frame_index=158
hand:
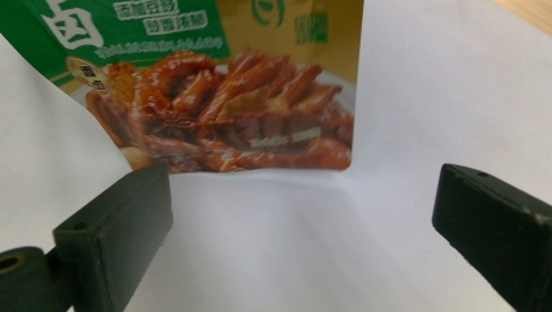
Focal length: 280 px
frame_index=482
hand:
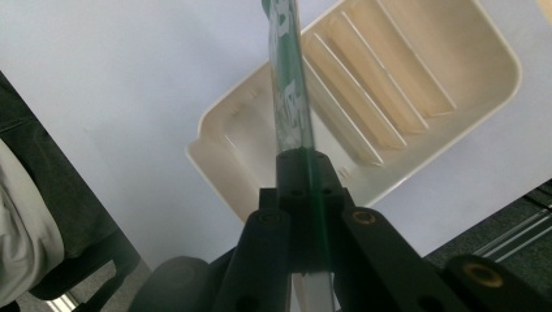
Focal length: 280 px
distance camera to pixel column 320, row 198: 0.083 metres
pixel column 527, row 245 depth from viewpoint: 1.034 metres
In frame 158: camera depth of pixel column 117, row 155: 0.226 metres
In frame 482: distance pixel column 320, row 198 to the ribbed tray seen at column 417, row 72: 0.238 metres
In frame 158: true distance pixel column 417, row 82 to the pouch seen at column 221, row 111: 0.178 metres
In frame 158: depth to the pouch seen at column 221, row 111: 0.159 metres
